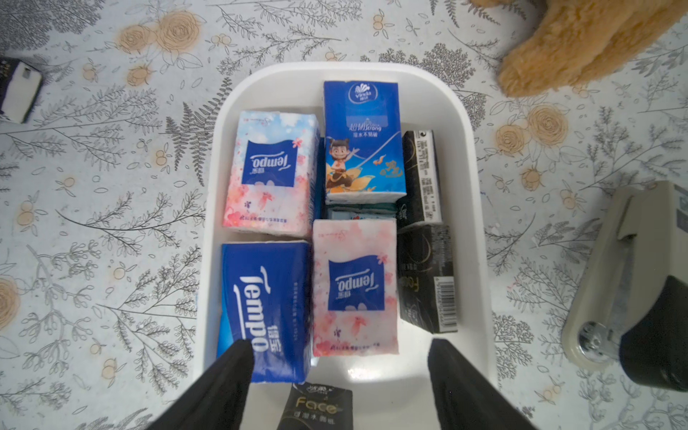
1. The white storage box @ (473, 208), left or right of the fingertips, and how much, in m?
0.079 m to the right
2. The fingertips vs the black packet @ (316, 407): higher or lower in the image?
Higher
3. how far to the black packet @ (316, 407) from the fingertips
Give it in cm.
~8.7 cm
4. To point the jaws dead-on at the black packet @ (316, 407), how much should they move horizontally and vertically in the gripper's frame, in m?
0.016 m to the left, 0.083 m down
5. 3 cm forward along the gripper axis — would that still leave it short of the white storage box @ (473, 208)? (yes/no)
Yes
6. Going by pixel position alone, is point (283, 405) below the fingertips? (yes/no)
Yes
